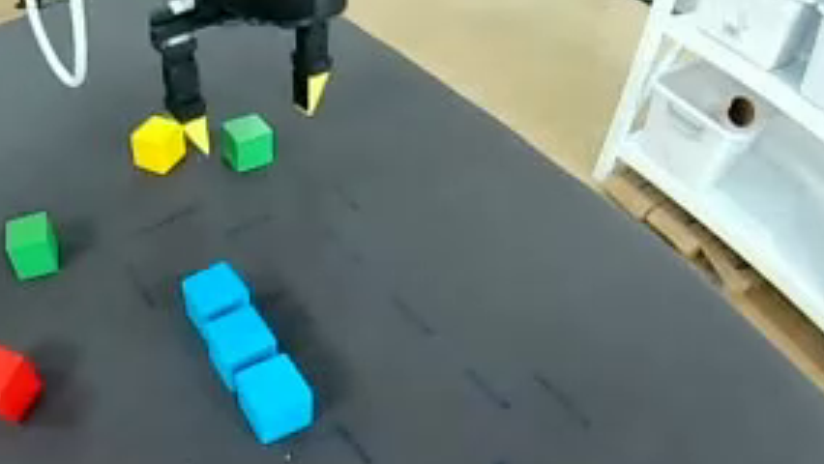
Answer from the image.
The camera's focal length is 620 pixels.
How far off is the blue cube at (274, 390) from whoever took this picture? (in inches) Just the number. 11.9
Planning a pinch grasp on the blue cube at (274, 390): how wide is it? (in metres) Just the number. 0.035
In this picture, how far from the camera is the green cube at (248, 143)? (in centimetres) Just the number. 44.3
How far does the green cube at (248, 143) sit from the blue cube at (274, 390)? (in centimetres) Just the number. 21.9
